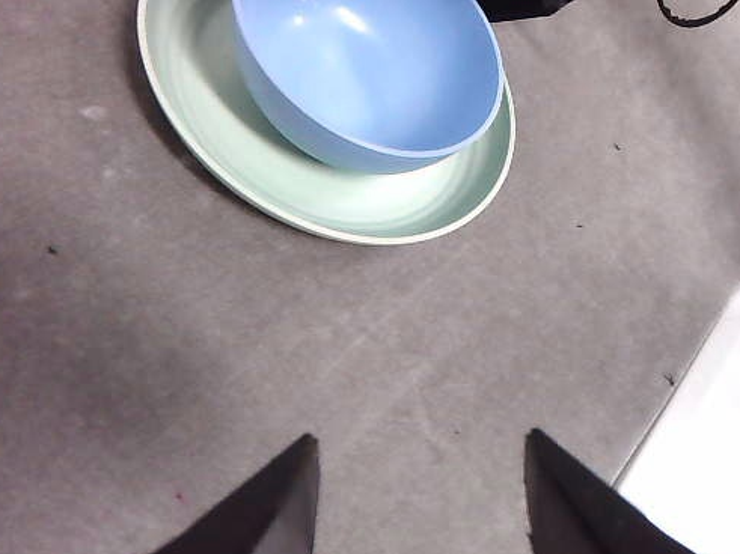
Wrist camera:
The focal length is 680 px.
To bring the tool in line with the green plate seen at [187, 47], nudge it left.
Distance from the fingertips to the blue bowl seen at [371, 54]: 12.3 inches.
The camera sees the green plate at a depth of 13.0 inches.
In image space, the end effector points at the green plate after moving up.
